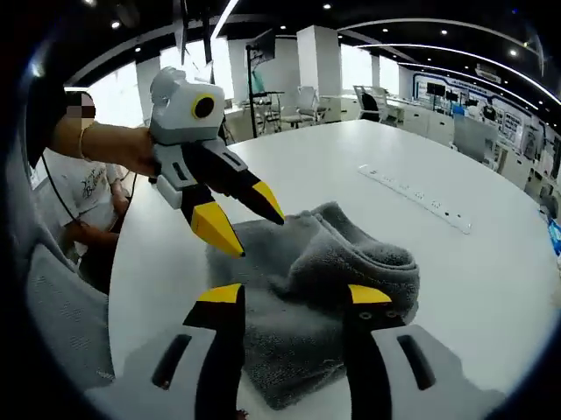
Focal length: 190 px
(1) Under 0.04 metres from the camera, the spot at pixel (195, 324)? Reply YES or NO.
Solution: NO
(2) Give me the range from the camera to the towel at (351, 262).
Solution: about 0.135 metres
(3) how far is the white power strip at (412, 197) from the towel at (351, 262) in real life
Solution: about 0.274 metres
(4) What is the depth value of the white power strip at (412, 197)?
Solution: about 0.313 metres
